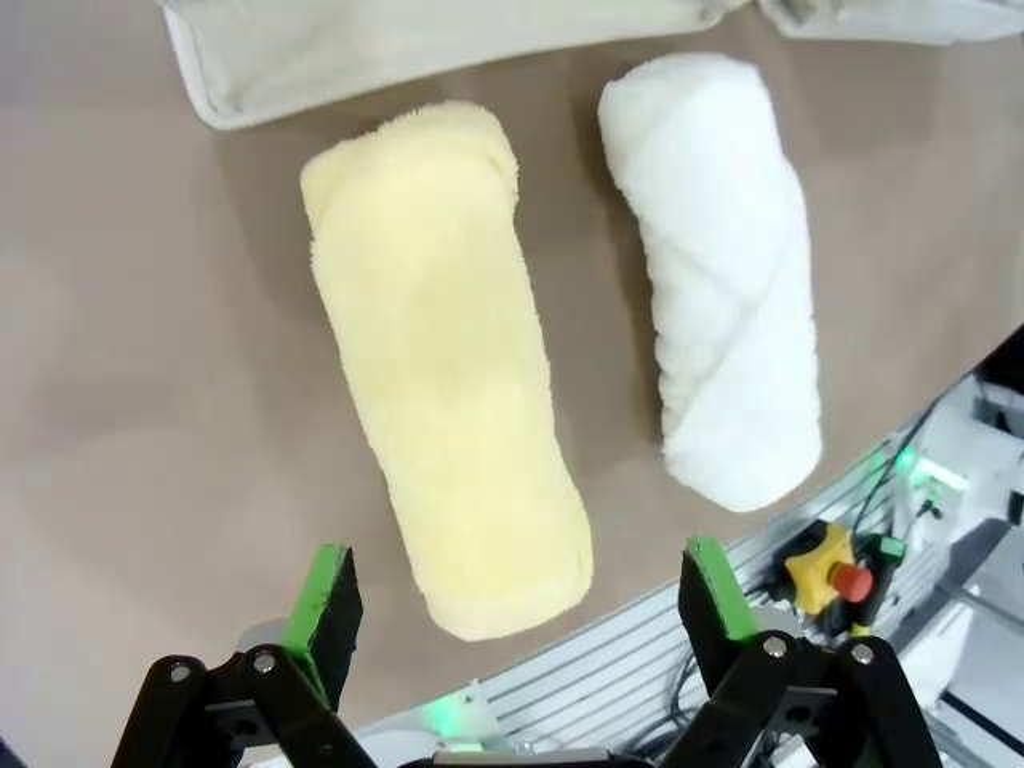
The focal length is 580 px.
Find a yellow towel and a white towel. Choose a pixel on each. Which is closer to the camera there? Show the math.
Yellow towel: pixel (440, 351), depth ≈ 19.5 cm
White towel: pixel (720, 272), depth ≈ 22.7 cm
Compare the depths: 19.5 < 22.7
Answer: yellow towel
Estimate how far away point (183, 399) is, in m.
0.227
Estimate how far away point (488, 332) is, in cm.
19.8
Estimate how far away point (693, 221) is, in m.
0.223
